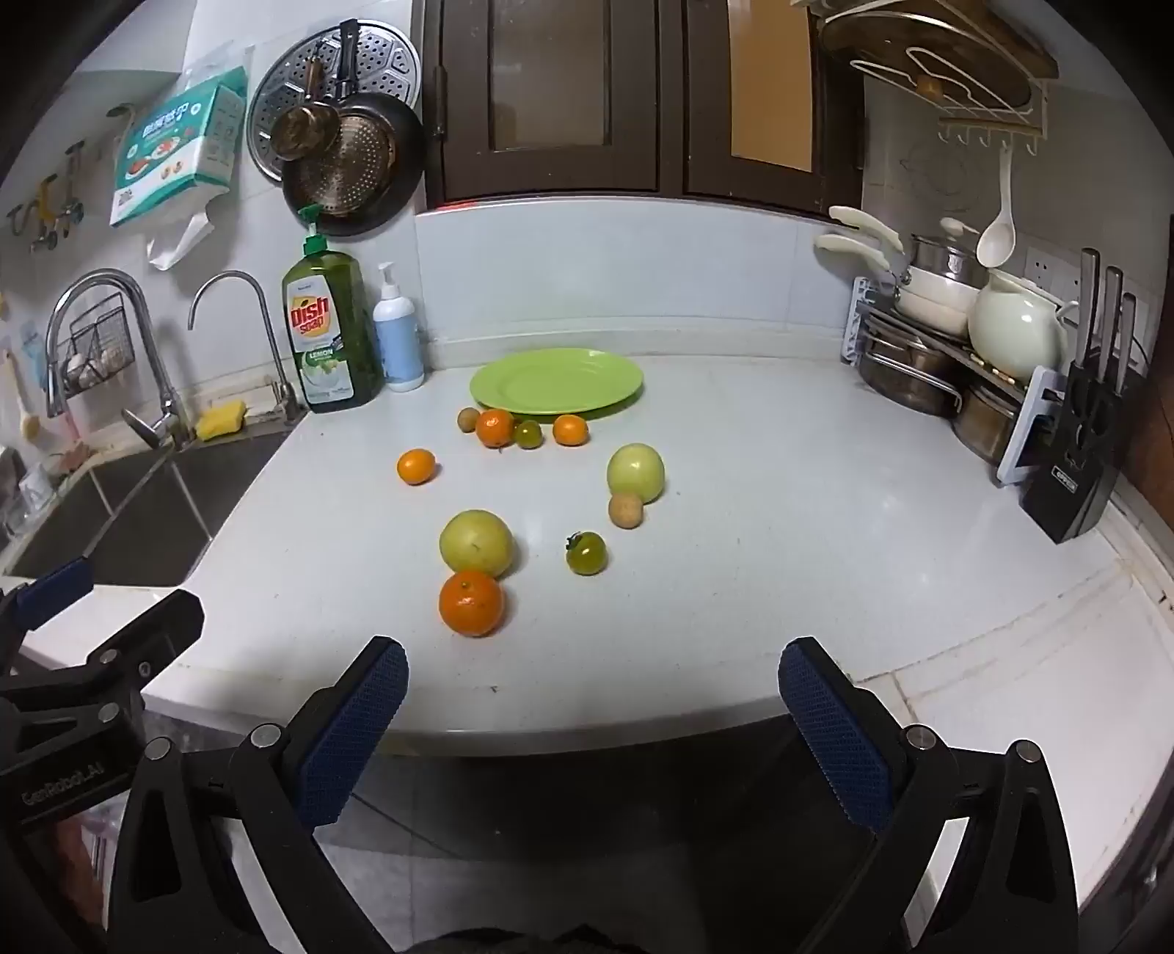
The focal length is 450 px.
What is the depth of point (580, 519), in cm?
37.5
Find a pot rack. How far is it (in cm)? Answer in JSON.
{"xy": [946, 351], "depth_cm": 46.8}
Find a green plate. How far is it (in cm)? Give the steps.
Location: (556, 382)
Edges: (469, 383), (643, 383)
Apparent size = 643 − 469 = 174 px
Actual size ≈ 22.7 cm
Distance = focal length × actual size / apparent size = 450 × 22.7 / 174 = 58.7 cm
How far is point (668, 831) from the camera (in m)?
0.73
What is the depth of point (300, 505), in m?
0.39
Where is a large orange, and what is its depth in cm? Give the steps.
Location: (472, 603)
Edges: (472, 571), (472, 638)
Apparent size = 638 − 571 = 67 px
Actual size ≈ 4.2 cm
Distance = focal length × actual size / apparent size = 450 × 4.2 / 67 = 28.2 cm
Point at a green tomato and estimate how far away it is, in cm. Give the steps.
Location: (587, 553)
Edges: (587, 531), (587, 576)
Apparent size = 576 − 531 = 45 px
Actual size ≈ 3.2 cm
Distance = focal length × actual size / apparent size = 450 × 3.2 / 45 = 32.0 cm
